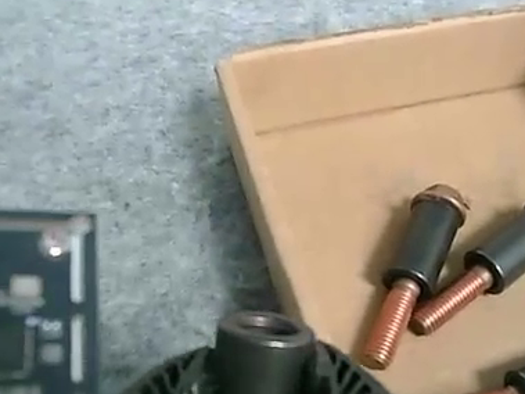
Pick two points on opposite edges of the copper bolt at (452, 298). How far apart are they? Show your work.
True size ~ 3.2 cm
Endpoints: (412, 329), (488, 272)
Size in pixels = sqrt((488 - 412)**2 + (329 - 272)**2) = 95 px
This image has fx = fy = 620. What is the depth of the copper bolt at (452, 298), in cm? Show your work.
Distance from the camera = focal length * true size / size in pixels = 620 * 3.2 / 95 = 20.9 cm
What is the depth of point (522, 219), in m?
0.217
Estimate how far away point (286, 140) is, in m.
0.255
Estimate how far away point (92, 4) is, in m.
0.312
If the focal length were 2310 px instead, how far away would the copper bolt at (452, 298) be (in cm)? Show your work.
Distance from the camera = focal length * true size / size in pixels = 2310 * 3.2 / 95 = 77.8 cm
